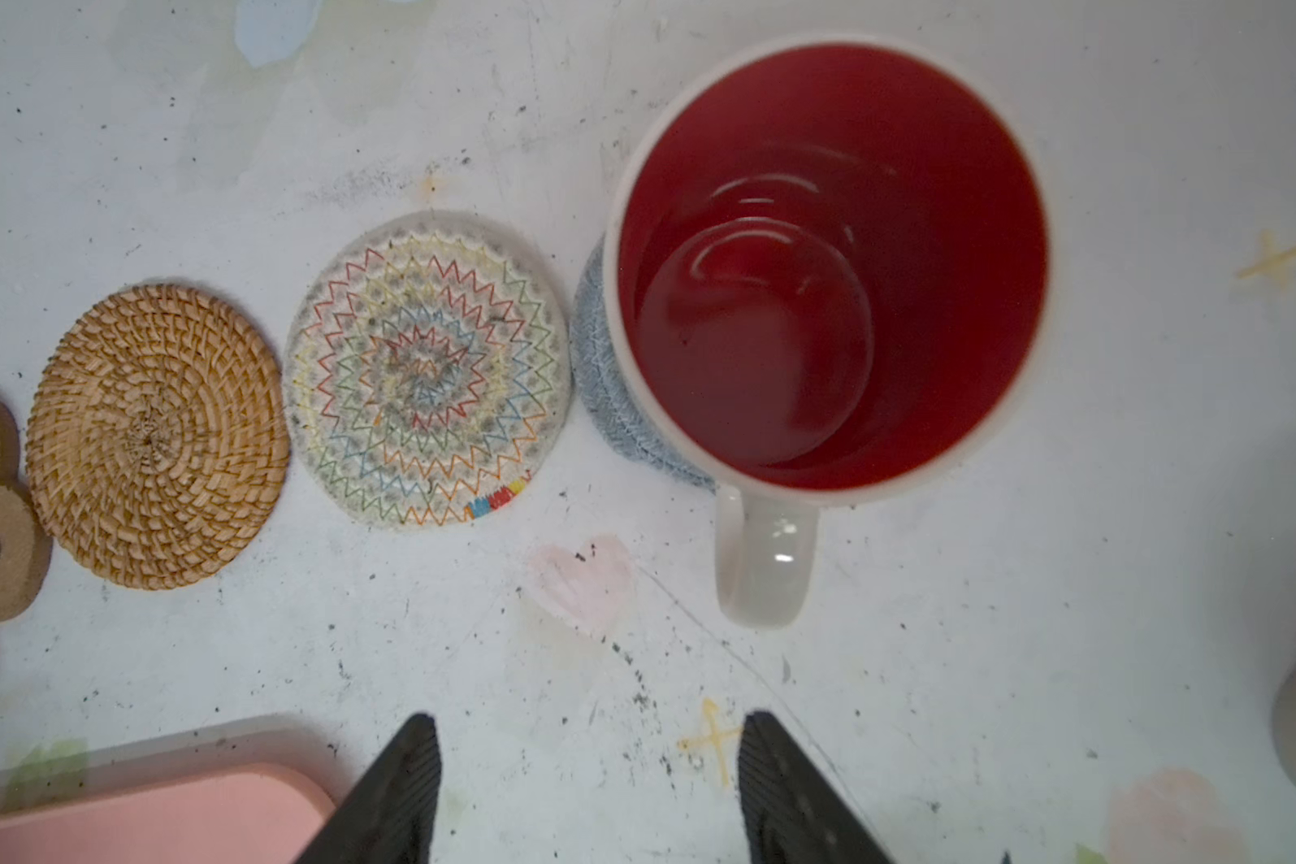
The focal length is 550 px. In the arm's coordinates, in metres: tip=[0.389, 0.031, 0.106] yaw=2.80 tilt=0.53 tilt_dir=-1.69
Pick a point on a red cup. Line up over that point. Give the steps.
Red cup: pixel (829, 235)
Where the gripper would land: (619, 601)
Error right in the picture ~ 0.068 m
Error up in the picture ~ 0.111 m
Picture right, in the arm's axes = (cos(yaw), sin(yaw)) = (cos(2.80), sin(2.80)) = (-0.942, 0.335)
Picture up, in the arm's axes = (-sin(yaw), cos(yaw)) = (-0.335, -0.942)
Move = error right * picture right + error up * picture up = 0.068 * (-0.942, 0.335) + 0.111 * (-0.335, -0.942) = (-0.101, -0.082) m
Goal = tip + move = (0.389, 0.031) + (-0.101, -0.082) = (0.288, -0.051) m
Distance to move = sqrt((-0.101)**2 + (-0.082)**2) = 0.130 m
Lined up before moving (within 0.02 m)? 0.130 >= 0.02, so no
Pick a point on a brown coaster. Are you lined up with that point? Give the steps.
Brown coaster: pixel (158, 445)
Where the gripper would land: (619, 601)
Error right in the picture ~ -0.172 m
Error up in the picture ~ 0.053 m
Picture right, in the arm's axes = (cos(yaw), sin(yaw)) = (cos(2.80), sin(2.80)) = (-0.942, 0.335)
Picture up, in the arm's axes = (-sin(yaw), cos(yaw)) = (-0.335, -0.942)
Move = error right * picture right + error up * picture up = -0.172 * (-0.942, 0.335) + 0.053 * (-0.335, -0.942) = (0.144, -0.108) m
Goal = tip + move = (0.389, 0.031) + (0.144, -0.108) = (0.533, -0.077) m
Distance to move = sqrt(0.144**2 + (-0.108)**2) = 0.180 m
Lined up (within 0.02 m)? 0.180 >= 0.02, so no
